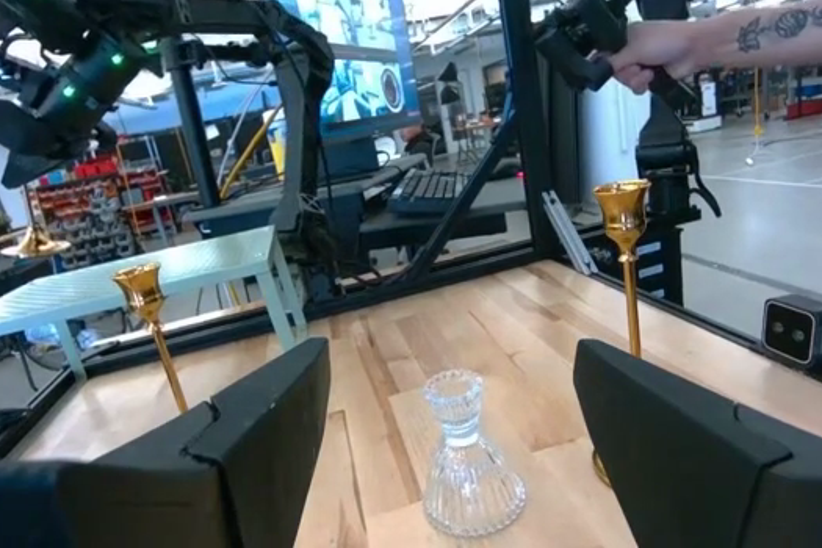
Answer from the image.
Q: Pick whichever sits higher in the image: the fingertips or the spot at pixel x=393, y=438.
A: the fingertips
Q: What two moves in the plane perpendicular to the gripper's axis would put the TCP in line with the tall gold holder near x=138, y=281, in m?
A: 0.189 meters to the left and 0.065 meters down
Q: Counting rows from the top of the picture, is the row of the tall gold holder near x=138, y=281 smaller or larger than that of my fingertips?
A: smaller
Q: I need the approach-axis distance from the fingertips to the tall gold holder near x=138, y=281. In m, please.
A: 0.214 meters
